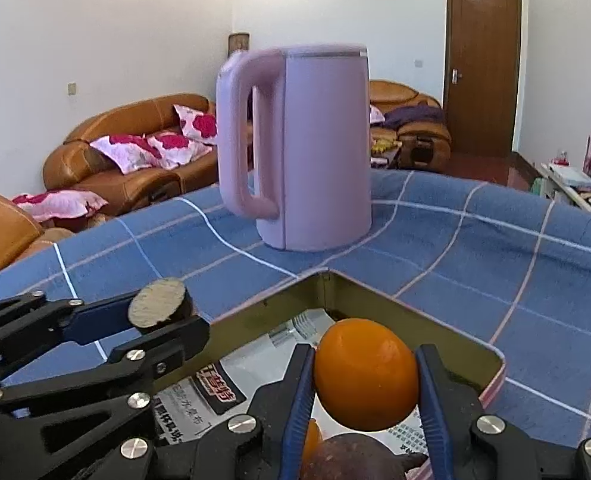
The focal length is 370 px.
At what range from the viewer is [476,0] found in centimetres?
312.1

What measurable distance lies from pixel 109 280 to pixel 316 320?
221mm

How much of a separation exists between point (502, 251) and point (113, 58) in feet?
10.666

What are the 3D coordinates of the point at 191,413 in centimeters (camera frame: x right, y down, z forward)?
(-6.9, 10.5, 20.3)

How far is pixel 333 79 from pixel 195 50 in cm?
392.9

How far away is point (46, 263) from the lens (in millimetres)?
348

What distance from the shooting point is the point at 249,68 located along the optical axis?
292 millimetres

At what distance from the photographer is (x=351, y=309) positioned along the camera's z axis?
263 mm

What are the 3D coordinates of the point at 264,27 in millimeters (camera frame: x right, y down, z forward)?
(-485, -2611, 3965)

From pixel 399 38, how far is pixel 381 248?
4.084m

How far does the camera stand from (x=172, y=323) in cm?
15.5

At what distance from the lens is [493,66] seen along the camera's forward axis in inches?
133.45

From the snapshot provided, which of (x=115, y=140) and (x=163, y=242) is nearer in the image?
(x=163, y=242)

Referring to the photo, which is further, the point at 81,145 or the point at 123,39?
the point at 123,39

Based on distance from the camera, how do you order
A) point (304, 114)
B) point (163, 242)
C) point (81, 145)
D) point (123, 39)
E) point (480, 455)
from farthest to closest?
point (123, 39)
point (81, 145)
point (163, 242)
point (304, 114)
point (480, 455)

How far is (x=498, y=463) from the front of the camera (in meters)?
0.053

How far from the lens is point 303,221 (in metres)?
0.382
